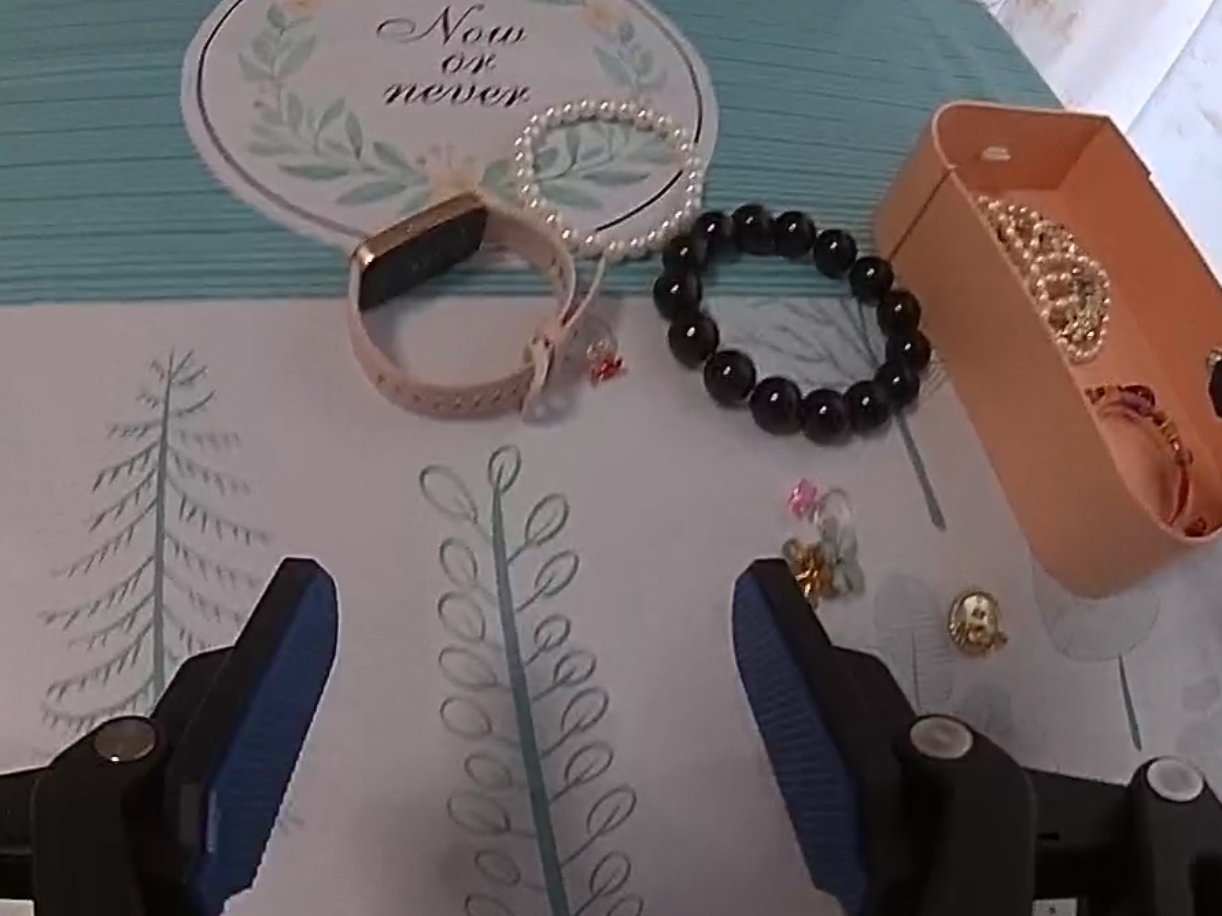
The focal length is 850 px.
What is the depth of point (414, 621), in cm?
19.1
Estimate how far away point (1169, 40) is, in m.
0.465
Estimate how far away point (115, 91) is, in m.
0.276
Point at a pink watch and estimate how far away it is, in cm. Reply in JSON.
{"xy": [410, 251], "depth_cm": 23.0}
